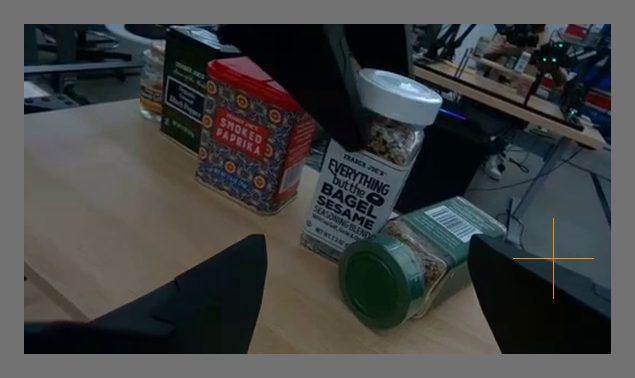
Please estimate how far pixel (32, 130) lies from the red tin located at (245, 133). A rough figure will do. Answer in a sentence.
In the real scene, pixel (32, 130) and the red tin located at (245, 133) are separated by 15 centimetres, point to point.
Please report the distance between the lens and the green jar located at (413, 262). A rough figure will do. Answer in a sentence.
The range from the camera to the green jar located at (413, 262) is 18 centimetres.
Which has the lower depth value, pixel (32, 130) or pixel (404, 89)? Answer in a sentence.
Between pixel (32, 130) and pixel (404, 89), the one closer to the camera is pixel (404, 89).
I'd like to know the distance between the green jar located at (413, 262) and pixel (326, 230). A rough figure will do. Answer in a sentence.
The straight-line distance between the green jar located at (413, 262) and pixel (326, 230) is 6 centimetres.
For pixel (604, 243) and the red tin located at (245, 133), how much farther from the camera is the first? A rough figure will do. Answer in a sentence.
The depth gap between the red tin located at (245, 133) and the farther pixel (604, 243) is 226 centimetres.
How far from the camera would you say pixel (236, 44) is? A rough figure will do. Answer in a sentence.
Pixel (236, 44) has a depth from the camera of 15 centimetres.
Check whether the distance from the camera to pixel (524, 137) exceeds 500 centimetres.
no
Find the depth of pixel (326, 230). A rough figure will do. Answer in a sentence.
From where the picture was taken, pixel (326, 230) is about 22 centimetres away.
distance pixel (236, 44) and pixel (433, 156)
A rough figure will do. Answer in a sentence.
Going straight from pixel (236, 44) to pixel (433, 156) covers 185 centimetres.
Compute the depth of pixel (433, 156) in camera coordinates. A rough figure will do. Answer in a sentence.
Pixel (433, 156) is at a depth of 189 centimetres.
